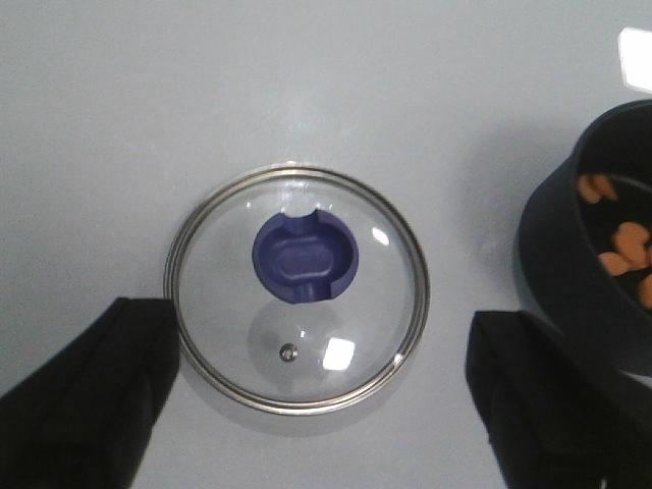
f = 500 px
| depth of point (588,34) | 456 millimeters |
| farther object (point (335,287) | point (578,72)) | point (578,72) |
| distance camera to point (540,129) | 405 millimeters |
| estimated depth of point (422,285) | 336 millimeters |
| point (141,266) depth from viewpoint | 328 millimeters |
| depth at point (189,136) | 371 millimeters |
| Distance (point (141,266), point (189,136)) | 104 millimeters |
